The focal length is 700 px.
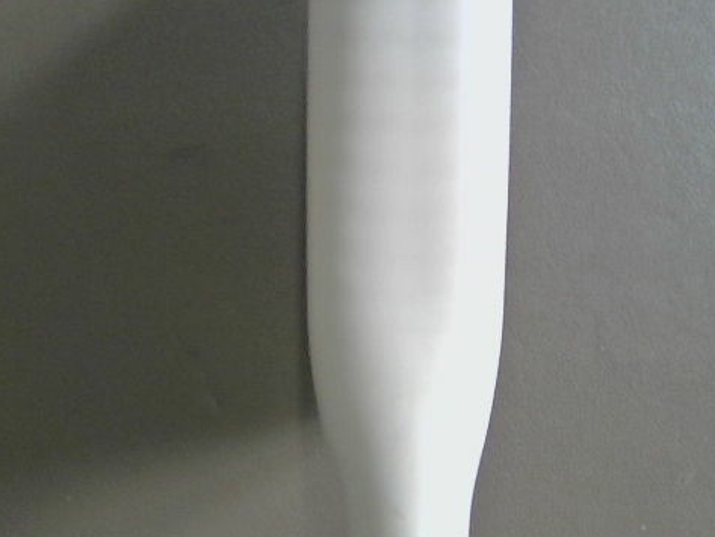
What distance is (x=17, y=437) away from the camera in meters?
0.206

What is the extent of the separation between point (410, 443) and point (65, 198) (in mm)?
137

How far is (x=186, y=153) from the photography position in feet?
0.660

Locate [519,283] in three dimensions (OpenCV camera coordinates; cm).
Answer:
(4.7, 0.4, 20.3)

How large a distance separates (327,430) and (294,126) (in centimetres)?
10.4

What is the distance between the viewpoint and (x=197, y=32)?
19.9 cm

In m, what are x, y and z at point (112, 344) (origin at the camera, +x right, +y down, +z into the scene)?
(-0.072, 0.022, 0.205)

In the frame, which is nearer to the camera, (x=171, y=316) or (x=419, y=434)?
(x=419, y=434)

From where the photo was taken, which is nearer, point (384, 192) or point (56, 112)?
point (384, 192)

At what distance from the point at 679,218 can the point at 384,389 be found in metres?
0.127

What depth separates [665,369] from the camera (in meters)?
0.205

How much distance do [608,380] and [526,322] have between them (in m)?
0.029

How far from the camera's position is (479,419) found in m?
0.124

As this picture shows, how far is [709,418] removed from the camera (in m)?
0.206

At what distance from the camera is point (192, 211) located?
0.202m

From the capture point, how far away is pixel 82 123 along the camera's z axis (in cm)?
20.1

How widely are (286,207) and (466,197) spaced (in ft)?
0.301

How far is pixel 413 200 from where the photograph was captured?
11.7 centimetres

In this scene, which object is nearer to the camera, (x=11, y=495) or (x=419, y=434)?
(x=419, y=434)

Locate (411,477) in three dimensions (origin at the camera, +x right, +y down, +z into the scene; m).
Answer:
(0.009, 0.034, 0.116)
